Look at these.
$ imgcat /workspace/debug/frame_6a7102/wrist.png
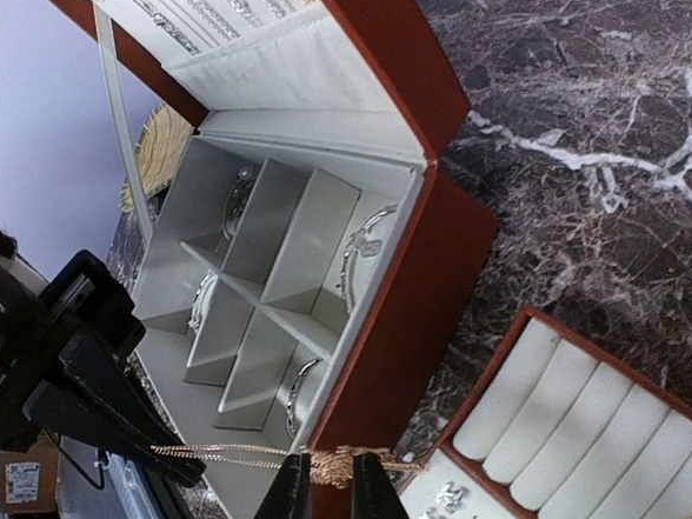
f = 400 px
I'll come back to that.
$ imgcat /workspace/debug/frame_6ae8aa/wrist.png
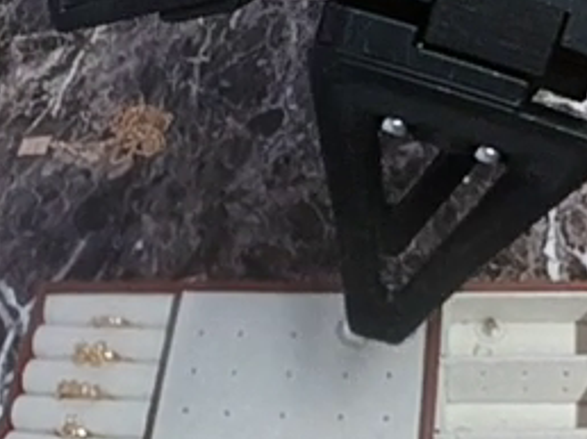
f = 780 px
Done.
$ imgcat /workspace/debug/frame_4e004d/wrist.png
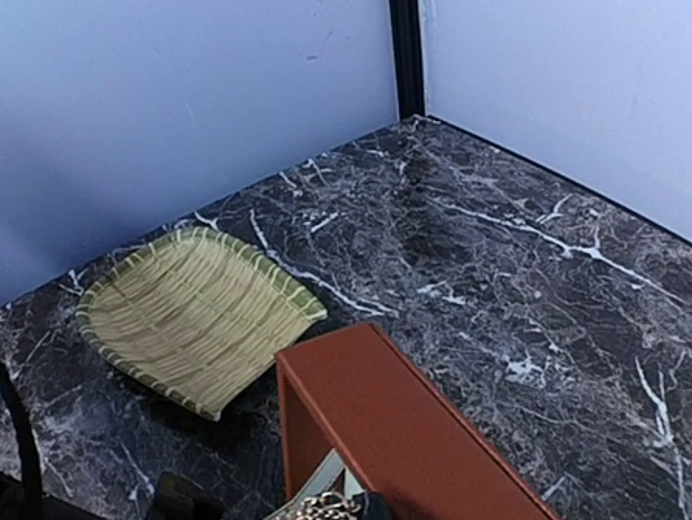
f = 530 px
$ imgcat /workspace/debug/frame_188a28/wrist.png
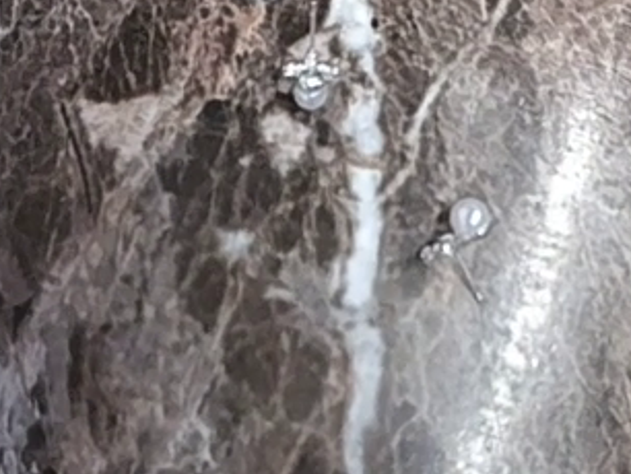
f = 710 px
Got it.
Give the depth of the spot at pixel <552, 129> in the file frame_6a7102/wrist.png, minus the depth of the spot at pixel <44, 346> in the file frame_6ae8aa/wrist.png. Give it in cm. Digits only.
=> -11.7
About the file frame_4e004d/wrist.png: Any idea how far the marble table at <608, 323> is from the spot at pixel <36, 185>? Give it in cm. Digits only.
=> 60.0
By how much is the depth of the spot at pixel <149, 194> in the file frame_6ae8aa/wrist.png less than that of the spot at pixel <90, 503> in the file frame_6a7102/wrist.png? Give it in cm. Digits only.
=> 11.6
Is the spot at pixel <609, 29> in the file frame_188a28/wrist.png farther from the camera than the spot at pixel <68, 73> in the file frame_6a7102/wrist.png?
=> no
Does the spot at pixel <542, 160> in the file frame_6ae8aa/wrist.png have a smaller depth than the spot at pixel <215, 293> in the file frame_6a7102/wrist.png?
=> yes
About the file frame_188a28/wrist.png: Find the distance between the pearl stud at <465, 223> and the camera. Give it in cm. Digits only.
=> 11.7
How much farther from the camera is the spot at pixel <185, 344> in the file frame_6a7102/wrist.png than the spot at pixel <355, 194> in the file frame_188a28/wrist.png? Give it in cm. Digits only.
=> 19.1
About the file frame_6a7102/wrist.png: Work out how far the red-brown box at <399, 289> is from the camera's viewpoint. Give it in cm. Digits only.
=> 13.8
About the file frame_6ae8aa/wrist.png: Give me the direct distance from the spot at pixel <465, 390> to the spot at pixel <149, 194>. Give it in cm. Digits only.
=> 16.7
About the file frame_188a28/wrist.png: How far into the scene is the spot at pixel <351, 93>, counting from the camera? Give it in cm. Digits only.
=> 12.4
